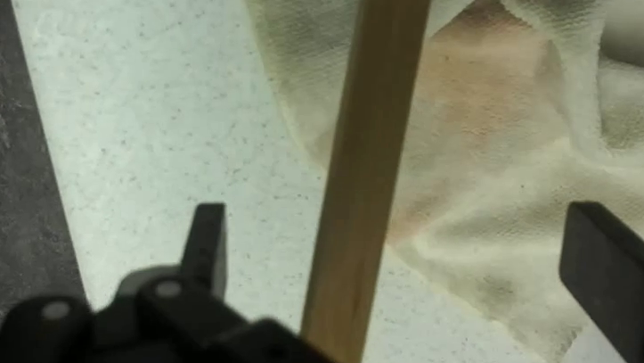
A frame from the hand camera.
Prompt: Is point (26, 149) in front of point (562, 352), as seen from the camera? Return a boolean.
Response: false

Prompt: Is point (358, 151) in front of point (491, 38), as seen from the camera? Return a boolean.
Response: true

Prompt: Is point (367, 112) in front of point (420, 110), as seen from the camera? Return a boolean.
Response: true

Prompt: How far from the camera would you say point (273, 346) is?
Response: 9.5 centimeters

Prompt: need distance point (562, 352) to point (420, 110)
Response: 18.4 centimeters

